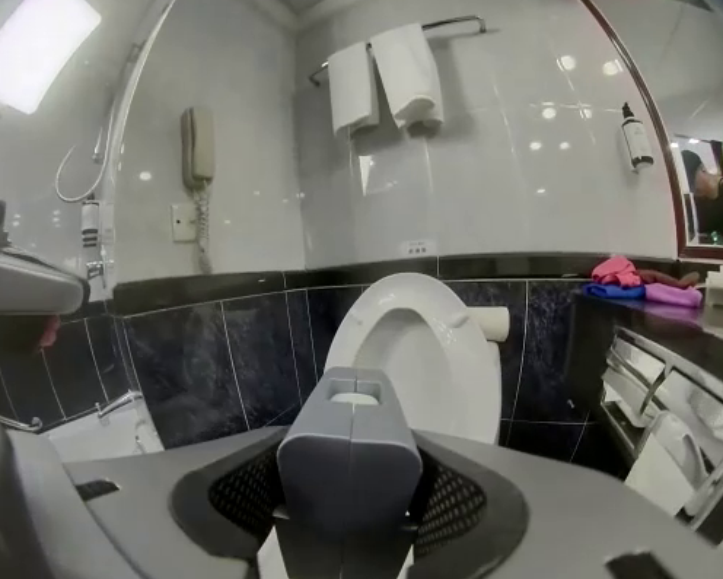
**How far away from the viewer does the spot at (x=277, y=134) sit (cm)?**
66.6 centimeters

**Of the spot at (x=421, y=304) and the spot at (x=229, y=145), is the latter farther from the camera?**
yes

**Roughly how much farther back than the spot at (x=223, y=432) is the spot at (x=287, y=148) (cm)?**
27.5 centimeters

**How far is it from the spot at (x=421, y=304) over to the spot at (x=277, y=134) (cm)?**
74.8 centimeters

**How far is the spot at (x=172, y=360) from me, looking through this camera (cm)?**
36.0 centimeters

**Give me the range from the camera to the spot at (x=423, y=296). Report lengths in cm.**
39.0 centimeters

